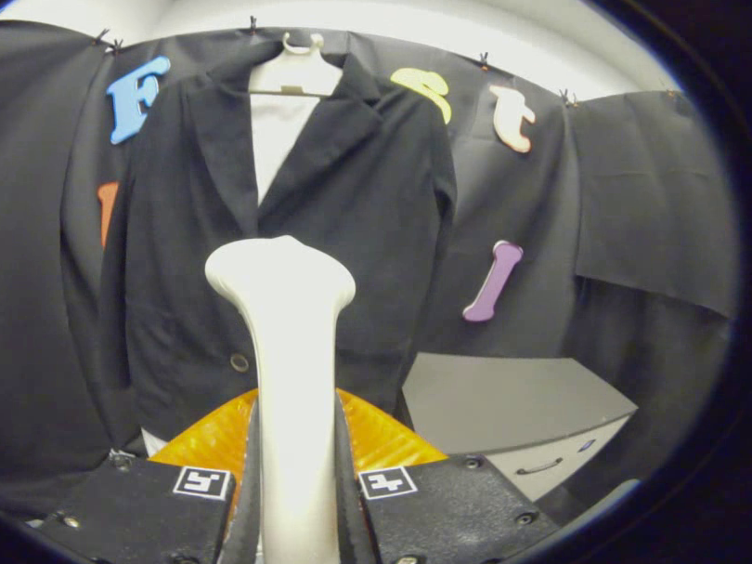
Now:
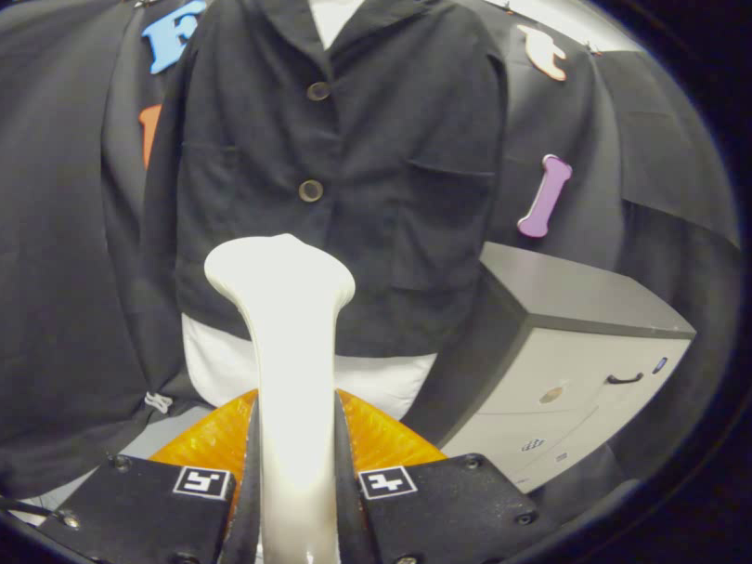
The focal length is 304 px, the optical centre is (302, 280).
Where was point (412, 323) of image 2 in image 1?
hidden
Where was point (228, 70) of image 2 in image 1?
[163, 220]
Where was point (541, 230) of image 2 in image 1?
[487, 314]
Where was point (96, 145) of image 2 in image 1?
[55, 219]
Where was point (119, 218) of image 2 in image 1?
[78, 293]
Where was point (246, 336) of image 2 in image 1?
hidden
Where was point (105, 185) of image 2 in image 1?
[65, 259]
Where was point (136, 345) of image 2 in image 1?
[97, 408]
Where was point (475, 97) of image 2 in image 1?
[408, 257]
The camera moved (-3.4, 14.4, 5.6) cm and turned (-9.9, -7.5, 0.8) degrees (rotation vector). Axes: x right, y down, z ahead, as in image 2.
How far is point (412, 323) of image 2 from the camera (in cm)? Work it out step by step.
In image 1: hidden, so can't triangulate
Depth by eye ≈ 31.2 cm
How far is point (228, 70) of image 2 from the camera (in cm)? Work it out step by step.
In image 1: (163, 220)
Lens distortion: too large to triangulate
Depth by eye ≈ 25.9 cm
